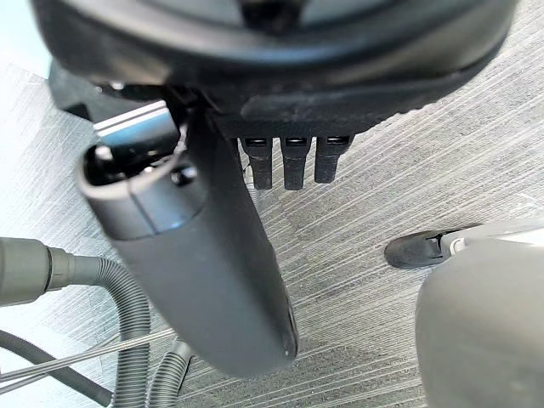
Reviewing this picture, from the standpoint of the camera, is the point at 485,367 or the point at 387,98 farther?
the point at 485,367

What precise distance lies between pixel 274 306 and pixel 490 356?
0.13 m

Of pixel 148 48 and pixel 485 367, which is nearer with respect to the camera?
pixel 148 48

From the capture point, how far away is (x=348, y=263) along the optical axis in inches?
23.71

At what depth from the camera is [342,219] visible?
0.62 metres

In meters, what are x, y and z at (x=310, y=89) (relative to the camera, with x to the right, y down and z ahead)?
(0.007, -0.022, 0.049)

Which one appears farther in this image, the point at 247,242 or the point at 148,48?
the point at 247,242

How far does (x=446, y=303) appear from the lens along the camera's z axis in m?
0.16

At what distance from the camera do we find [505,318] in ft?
0.43

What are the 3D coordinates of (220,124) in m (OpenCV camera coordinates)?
(-0.017, -0.025, 0.077)

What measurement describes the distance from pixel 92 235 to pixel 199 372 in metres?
0.72

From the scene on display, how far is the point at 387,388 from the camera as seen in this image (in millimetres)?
543

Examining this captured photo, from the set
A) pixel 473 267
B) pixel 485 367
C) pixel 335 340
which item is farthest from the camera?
pixel 335 340

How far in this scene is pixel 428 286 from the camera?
18.0 centimetres

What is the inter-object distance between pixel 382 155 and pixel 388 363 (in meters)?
0.46

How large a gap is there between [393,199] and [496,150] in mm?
207

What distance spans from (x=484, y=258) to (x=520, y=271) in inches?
0.83

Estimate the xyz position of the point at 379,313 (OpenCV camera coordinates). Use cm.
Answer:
(22.9, 23.3, 56.3)

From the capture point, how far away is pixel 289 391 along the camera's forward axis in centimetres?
63.9

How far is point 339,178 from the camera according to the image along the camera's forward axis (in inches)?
24.78

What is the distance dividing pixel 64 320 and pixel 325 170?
1.45 meters

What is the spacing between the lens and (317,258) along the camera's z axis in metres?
0.64

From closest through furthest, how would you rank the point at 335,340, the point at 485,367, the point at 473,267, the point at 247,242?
the point at 247,242
the point at 485,367
the point at 473,267
the point at 335,340
